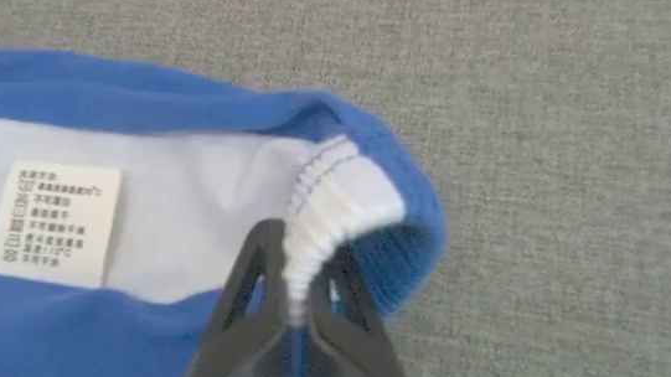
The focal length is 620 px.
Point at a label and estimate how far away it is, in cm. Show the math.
Location: (57, 223)
Edge pixels: (43, 280), (66, 163)
Size in pixels = √((66 − 43)² + (280 − 163)²) = 119 px
Physical size ≈ 2.7 cm
Depth = focal length × physical size ÷ size in pixels = 620 × 2.7 ÷ 119 = 14.1 cm
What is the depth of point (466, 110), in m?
0.141
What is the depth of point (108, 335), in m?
0.122
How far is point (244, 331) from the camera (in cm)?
7.9
